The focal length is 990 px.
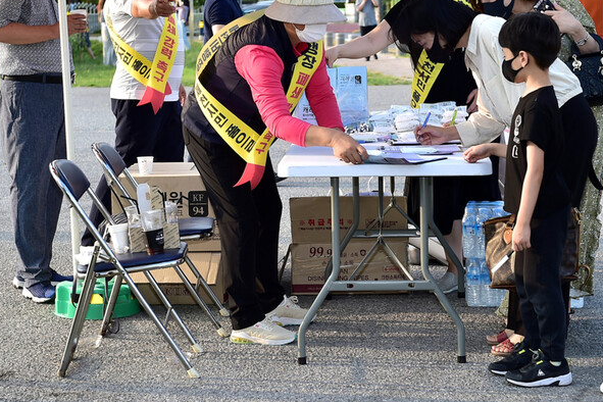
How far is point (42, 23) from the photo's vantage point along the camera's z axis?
18.1ft

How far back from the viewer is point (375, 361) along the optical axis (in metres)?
4.54

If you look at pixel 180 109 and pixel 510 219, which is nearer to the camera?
pixel 510 219

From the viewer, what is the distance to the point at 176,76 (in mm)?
6227

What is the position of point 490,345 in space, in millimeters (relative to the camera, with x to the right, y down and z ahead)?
(902, 690, 4743)

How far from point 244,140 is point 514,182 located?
123cm

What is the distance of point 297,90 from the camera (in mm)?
4560

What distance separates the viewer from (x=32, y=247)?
562 cm

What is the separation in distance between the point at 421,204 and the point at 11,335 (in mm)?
2173

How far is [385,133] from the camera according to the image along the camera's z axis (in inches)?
211

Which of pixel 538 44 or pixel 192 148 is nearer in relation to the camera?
pixel 538 44

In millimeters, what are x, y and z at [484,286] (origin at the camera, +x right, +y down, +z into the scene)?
(981, 457, 5321)

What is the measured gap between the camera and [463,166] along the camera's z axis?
4.32 m

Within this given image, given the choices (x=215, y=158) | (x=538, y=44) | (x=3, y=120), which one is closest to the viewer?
(x=538, y=44)

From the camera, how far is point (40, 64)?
18.1ft

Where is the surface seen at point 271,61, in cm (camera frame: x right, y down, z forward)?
(-13, -61, 432)

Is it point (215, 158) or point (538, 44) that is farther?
point (215, 158)

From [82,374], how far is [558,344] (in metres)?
2.08

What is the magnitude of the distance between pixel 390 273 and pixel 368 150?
1.09 m

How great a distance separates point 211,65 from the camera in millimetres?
4597

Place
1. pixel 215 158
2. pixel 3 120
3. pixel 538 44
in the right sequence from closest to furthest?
1. pixel 538 44
2. pixel 215 158
3. pixel 3 120

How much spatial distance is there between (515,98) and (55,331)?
256 centimetres

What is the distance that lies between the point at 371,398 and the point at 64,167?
1.69 m
